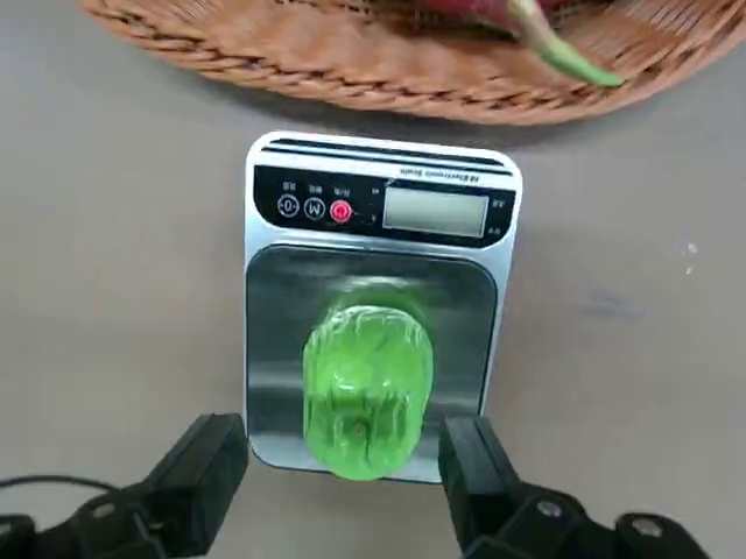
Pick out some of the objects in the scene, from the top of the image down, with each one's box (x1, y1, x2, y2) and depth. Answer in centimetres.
- brown wicker basket: [78, 0, 746, 125]; 19.8 cm
- silver digital kitchen scale: [245, 132, 522, 482]; 24.3 cm

